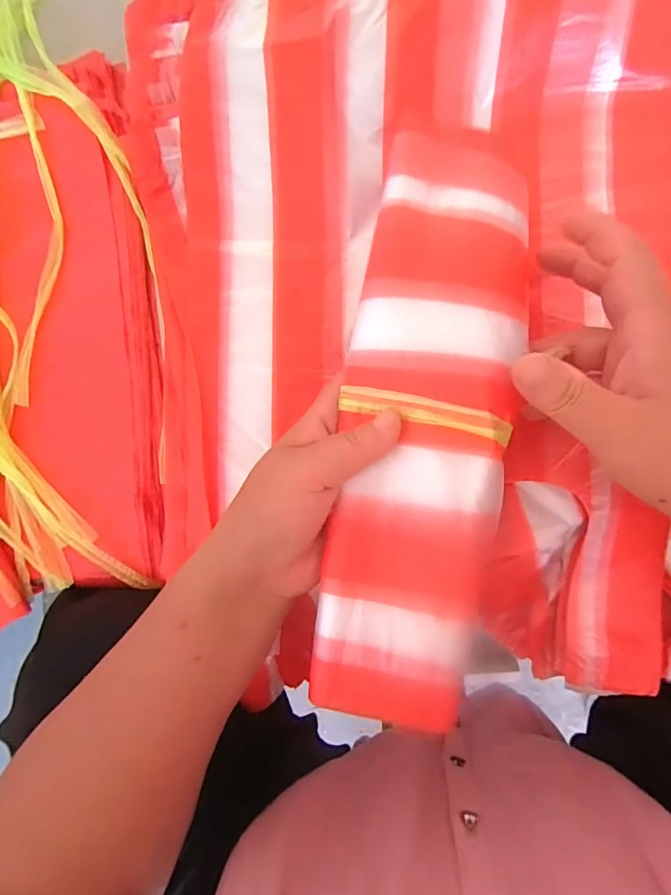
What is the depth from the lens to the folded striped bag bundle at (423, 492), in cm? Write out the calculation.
Opposite edges: (469, 130), (373, 718)
Real span parallel to the image plane ≈ 30.8 cm
Span in the image = √((469 - 373)² + (718 - 130)²) = 596 px
Focal length ≈ 450 px
Distance = focal length × real span / span in the image = 450 × 30.8 / 596 = 23.3 cm
